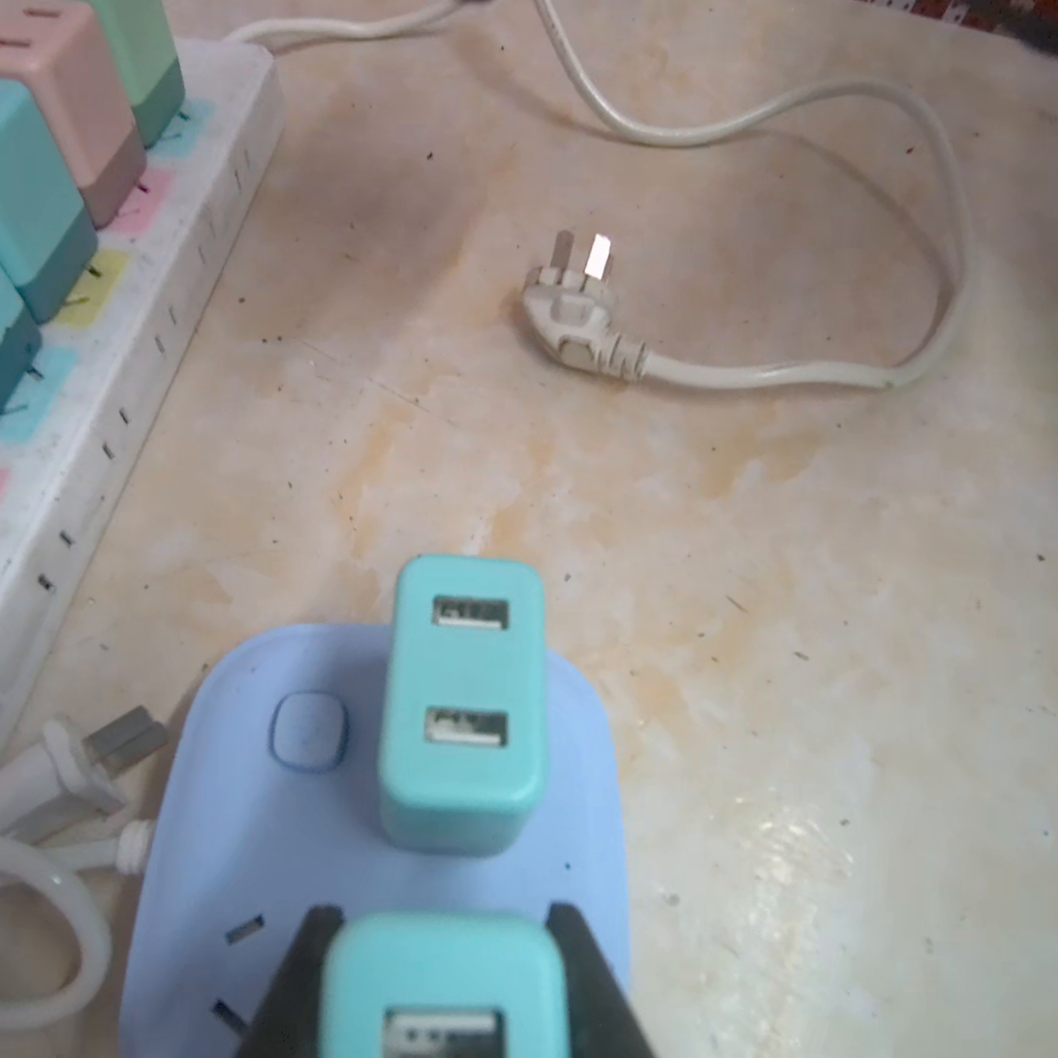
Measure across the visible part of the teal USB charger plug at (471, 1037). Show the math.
Actual size ≈ 2.5 cm
Opposite edges: (319, 1037), (569, 1037)
Apparent size = 569 - 319 = 250 px
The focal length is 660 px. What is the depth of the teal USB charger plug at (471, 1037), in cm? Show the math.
Distance = focal length * actual size / apparent size = 660 * 2.5 / 250 = 6.6 cm
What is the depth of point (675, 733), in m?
0.177
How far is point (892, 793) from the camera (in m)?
0.171
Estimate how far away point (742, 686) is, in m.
0.184
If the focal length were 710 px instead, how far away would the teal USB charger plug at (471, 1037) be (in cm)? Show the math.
Distance = focal length * actual size / apparent size = 710 * 2.5 / 250 = 7.1 cm
